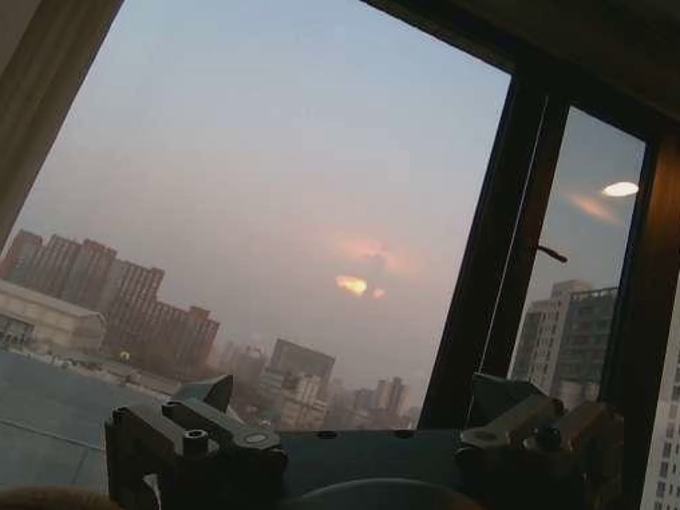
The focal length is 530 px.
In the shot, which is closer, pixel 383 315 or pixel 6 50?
pixel 6 50

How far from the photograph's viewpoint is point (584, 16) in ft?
4.245

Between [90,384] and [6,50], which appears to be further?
[90,384]

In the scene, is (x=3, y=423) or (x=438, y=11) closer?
(x=3, y=423)

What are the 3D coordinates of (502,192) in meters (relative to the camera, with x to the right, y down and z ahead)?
(0.397, -0.153, 1.317)

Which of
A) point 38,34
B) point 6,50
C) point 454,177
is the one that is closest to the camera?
point 6,50

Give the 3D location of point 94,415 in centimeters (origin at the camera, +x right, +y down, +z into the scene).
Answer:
(-46.8, 30.7, 99.4)

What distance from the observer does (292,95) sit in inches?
46.56

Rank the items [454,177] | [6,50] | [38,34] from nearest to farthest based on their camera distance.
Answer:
[6,50]
[38,34]
[454,177]

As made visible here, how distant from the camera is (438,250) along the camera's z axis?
1.255m

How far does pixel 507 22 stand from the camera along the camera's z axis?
1.318 metres

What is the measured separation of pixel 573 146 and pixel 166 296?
1.066 m

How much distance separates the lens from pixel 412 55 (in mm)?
1288

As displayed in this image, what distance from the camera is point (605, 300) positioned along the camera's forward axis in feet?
4.485

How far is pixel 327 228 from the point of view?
3.857 ft

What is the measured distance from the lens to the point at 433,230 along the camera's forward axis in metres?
1.255

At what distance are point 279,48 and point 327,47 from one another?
113 millimetres

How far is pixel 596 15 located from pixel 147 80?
1.053 m

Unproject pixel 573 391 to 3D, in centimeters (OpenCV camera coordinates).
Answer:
(57.3, 33.7, 131.4)

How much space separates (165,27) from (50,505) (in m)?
0.967

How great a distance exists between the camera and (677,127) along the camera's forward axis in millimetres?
1469

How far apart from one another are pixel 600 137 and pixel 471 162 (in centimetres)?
38.7

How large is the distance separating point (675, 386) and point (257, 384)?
3.575 feet
